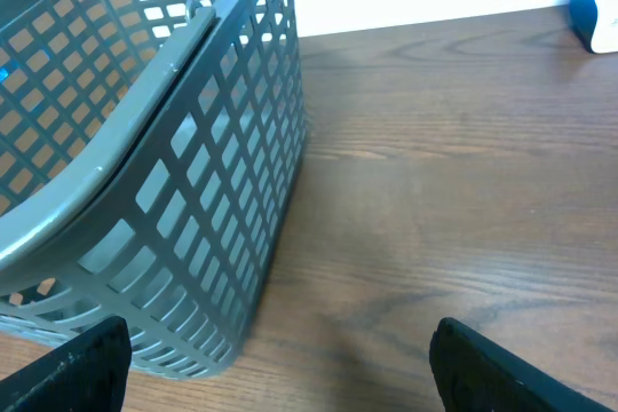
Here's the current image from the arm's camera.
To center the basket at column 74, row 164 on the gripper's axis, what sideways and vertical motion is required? Left: 7.0 centimeters, then up: 2.9 centimeters
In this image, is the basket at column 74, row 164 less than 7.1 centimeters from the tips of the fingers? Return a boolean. False
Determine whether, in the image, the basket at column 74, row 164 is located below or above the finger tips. Above
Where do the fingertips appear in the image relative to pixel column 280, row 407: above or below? Above
